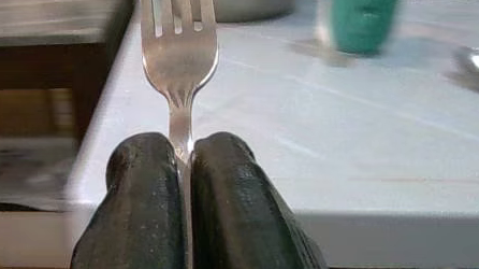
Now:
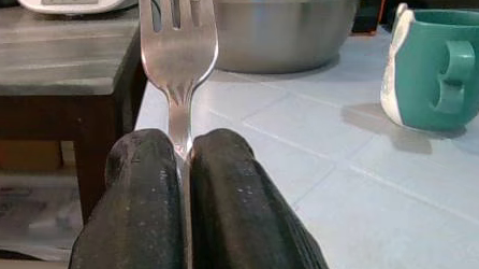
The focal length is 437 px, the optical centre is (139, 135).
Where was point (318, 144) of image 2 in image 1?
[267, 65]
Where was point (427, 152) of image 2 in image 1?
[351, 66]
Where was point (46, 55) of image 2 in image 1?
[41, 14]
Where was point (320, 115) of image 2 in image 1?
[273, 47]
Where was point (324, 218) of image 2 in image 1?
[264, 105]
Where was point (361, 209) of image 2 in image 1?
[291, 99]
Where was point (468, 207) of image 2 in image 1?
[369, 95]
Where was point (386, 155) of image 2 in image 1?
[318, 69]
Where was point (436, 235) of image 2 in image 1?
[341, 110]
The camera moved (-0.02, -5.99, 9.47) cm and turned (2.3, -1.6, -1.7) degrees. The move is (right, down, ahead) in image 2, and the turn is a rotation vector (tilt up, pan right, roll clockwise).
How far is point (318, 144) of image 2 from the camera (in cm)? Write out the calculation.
Match in image 1: (267, 65)
Lens distortion: small
Without the rotation = (267, 65) rotated by (-2.3, 1.6, 1.7) degrees = (281, 86)
Shift in y = 86 - 144 = -58 px
Pixels from centre = 86 - 135 = -49 px
Depth = (focal length * move down - pixels from centre * move ahead) / shift = (437 * (-5.99) - (-49) * 9.47) / (-58) = (-2617.63 - (-464.03)) / (-58) = -2153.6 / (-58) = 37.1 cm
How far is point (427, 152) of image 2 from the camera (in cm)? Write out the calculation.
Match in image 1: (351, 66)
Lens distortion: small
Without the rotation = (351, 66) rotated by (-2.3, 1.6, 1.7) degrees = (367, 90)
Shift in y = 90 - 152 = -62 px
Pixels from centre = 90 - 135 = -45 px
Depth = (focal length * move down - pixels from centre * move ahead) / shift = (437 * (-5.99) - (-45) * 9.47) / (-62) = (-2617.63 - (-426.15)) / (-62) = -2191.48 / (-62) = 35.3 cm
